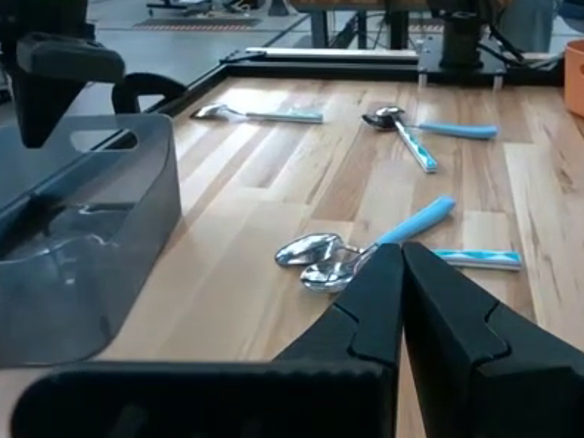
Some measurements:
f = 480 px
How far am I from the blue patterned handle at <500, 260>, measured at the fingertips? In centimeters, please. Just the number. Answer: 24.1
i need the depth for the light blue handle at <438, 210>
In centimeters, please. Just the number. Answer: 38.8
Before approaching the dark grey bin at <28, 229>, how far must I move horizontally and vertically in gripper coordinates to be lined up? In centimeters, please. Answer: 28.8 to the left, then 11.6 down
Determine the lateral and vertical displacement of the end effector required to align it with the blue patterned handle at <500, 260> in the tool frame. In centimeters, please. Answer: 8.6 to the right, then 10.8 down
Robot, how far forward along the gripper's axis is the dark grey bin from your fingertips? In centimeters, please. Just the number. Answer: 25.9
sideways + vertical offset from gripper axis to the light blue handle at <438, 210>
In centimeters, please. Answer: 5.1 to the right, then 9.8 down
